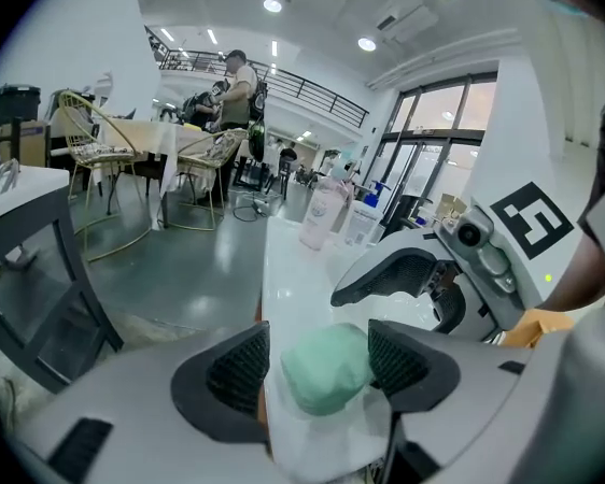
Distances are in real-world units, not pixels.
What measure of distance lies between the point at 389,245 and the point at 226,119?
1.69 m

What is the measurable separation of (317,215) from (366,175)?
213.53 inches

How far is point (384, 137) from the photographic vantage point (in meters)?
4.14

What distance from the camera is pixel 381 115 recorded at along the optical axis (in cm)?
401.6

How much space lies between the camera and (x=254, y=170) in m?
3.26

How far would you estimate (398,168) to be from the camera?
365.1cm

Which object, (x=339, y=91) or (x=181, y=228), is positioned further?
(x=339, y=91)

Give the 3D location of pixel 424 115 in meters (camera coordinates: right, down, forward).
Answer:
(3.065, -3.299, 2.877)

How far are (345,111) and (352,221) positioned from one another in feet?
21.12

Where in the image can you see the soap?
(327, 367)

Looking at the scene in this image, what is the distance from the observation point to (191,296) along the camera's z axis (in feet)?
2.17

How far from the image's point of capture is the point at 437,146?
2.59 m

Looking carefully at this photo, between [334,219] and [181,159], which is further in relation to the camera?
[181,159]

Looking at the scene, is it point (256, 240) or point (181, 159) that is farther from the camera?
point (256, 240)

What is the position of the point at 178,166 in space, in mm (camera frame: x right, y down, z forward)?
(-836, -499, 901)

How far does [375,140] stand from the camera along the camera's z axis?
14.201 feet

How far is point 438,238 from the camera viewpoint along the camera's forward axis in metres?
0.12

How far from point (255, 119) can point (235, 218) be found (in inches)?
37.90
